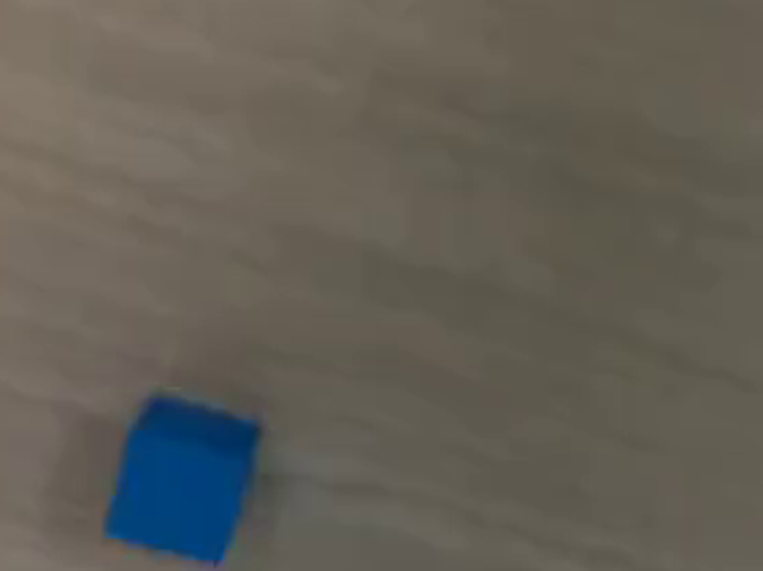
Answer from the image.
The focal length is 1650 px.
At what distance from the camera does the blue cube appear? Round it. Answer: 34 cm.
